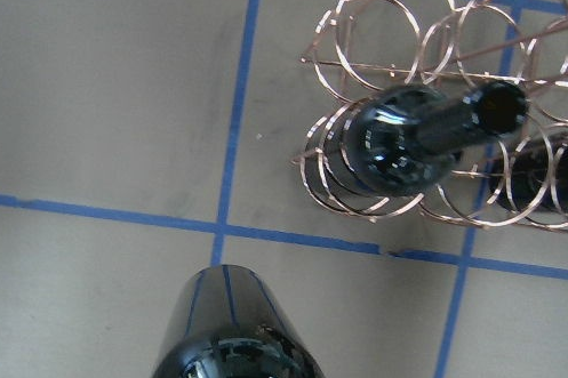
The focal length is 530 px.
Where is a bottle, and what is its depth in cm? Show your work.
Pixel: (400, 139)
Edge pixels: (405, 85), (444, 175)
Apparent size = sqrt((444 - 405)^2 + (175 - 85)^2) = 98 px
True size: about 5.9 cm
Distance = focal length * true size / apparent size = 530 * 5.9 / 98 = 31.9 cm
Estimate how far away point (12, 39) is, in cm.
46.5
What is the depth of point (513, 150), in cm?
48.9
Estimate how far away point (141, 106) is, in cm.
47.7
